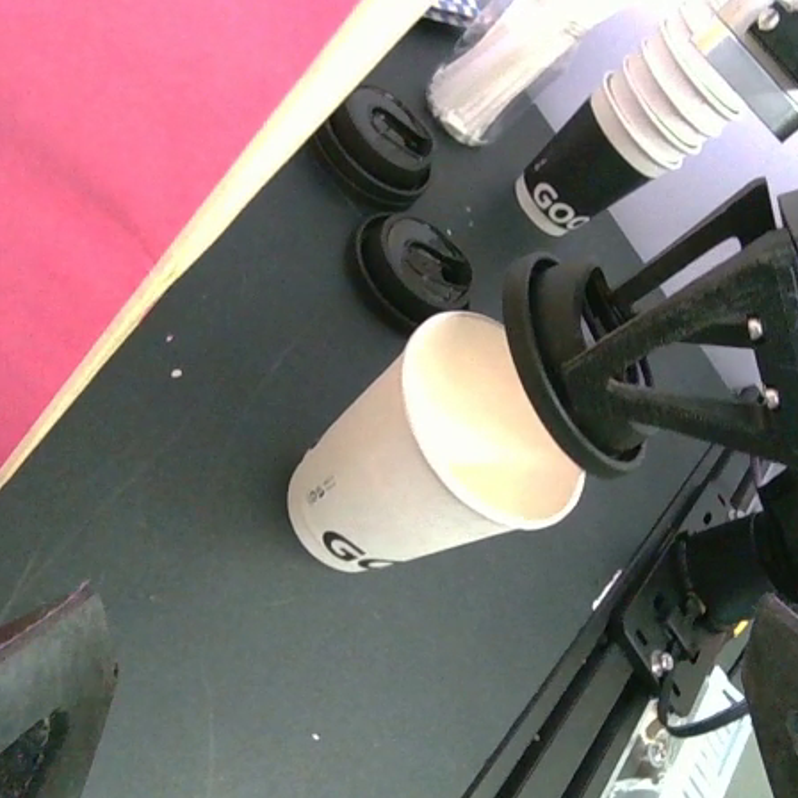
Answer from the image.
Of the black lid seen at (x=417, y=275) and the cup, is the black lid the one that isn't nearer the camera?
yes
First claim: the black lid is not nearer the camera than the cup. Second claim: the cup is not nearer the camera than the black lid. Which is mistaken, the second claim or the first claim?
the second claim
